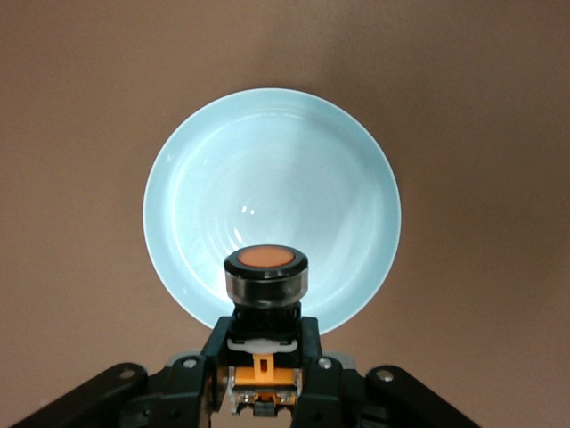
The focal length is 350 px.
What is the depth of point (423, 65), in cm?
24.7
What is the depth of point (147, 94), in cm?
25.2
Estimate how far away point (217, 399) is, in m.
0.126
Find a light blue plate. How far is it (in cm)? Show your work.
Location: (268, 165)
Edges: (144, 202), (400, 216)
Apparent size = sqrt((400 - 144)**2 + (216 - 202)**2) = 256 px
True size ~ 18.2 cm
Distance from the camera = focal length * true size / apparent size = 350 * 18.2 / 256 = 24.9 cm
